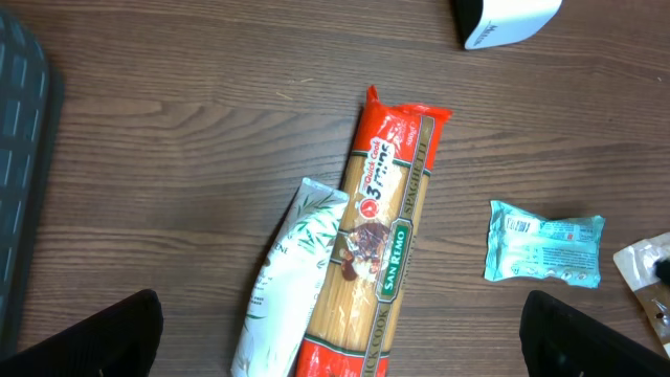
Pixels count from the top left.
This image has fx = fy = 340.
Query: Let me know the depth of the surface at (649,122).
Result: 41.1 cm.
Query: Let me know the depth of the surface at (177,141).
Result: 32.7 cm.
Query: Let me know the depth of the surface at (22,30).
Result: 25.6 cm.
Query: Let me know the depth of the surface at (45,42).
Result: 31.5 cm.
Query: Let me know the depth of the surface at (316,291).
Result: 31.1 cm.
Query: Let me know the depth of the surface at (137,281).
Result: 31.6 cm.
